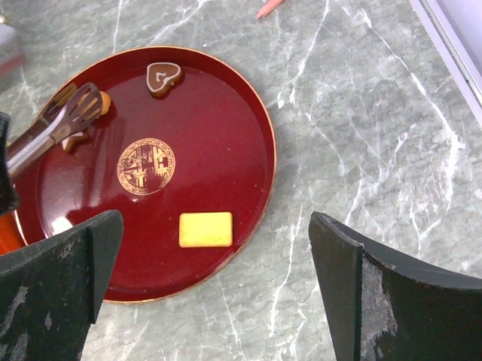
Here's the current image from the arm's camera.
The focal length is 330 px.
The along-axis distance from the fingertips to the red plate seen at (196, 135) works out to 20.5 cm.
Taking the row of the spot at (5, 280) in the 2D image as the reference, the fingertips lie above it.
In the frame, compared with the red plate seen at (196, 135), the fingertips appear lower.
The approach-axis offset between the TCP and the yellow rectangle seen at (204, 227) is 9.9 cm.
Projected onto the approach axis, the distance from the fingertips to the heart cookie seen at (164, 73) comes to 28.2 cm.
